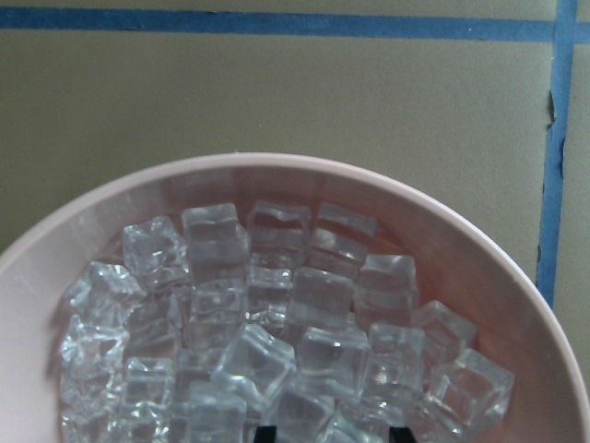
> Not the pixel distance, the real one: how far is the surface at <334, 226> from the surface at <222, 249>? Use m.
~0.044 m.
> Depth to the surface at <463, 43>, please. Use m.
~0.207 m.
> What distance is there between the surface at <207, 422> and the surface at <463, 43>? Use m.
~0.205 m.
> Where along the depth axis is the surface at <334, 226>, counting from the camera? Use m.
~0.164 m.
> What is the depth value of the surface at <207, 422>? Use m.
~0.166 m.
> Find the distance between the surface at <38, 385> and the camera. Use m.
~0.164 m.
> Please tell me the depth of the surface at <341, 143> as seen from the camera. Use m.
~0.211 m.
